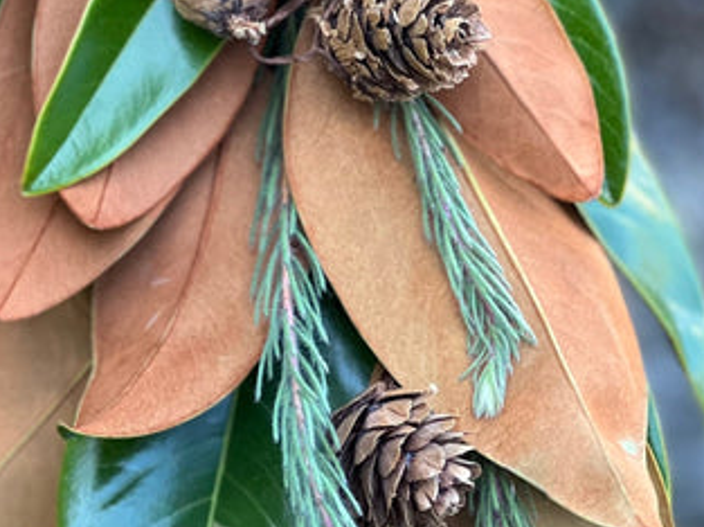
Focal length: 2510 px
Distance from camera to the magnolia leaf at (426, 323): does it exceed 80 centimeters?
No.
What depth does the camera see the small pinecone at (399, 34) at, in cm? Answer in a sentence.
The camera is 49.9 centimeters from the small pinecone at (399, 34).
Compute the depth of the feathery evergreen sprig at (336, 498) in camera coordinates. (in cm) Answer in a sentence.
It's about 49.0 centimeters away.
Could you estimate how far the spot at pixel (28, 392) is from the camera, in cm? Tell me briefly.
About 56.1 centimeters.
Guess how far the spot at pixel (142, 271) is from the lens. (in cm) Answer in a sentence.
I'd estimate 53.4 centimeters.
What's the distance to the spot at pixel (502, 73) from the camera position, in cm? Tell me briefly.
Somewhere near 51.7 centimeters.
